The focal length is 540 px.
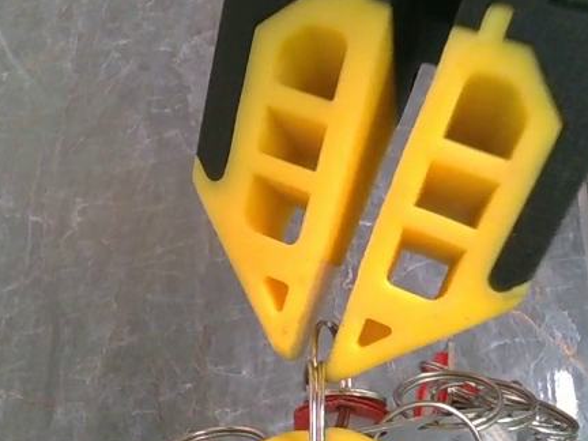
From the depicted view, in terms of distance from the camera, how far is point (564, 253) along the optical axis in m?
0.321

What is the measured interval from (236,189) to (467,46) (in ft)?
0.138

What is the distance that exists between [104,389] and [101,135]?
204mm

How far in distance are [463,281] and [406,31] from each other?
4.5 centimetres

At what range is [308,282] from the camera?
0.091m

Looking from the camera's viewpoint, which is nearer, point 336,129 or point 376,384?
point 336,129

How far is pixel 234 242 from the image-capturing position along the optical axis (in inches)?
3.68

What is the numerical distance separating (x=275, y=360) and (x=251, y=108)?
22.8 centimetres

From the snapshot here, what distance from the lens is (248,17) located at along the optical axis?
0.282ft

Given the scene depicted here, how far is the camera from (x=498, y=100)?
7.9 cm

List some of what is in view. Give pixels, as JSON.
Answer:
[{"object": "keyring", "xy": [317, 400]}]

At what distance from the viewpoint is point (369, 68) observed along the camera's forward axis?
0.267ft

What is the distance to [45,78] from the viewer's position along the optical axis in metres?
0.462

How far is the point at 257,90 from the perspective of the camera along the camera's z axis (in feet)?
0.287

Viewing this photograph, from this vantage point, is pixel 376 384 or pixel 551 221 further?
pixel 376 384

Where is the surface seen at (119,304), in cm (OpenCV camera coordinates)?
(-10.6, 5.1, 32.5)

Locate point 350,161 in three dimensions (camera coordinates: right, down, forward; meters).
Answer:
(0.009, -0.009, 0.085)

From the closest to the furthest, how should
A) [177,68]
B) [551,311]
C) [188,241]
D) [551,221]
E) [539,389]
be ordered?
[551,221] → [539,389] → [551,311] → [188,241] → [177,68]
